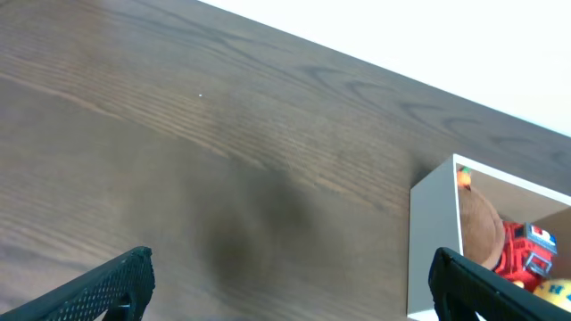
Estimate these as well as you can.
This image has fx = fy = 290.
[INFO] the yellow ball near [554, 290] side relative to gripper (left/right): Right.
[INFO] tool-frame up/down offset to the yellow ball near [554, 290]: Down 19 cm.
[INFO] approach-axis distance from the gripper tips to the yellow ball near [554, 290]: 15 cm.
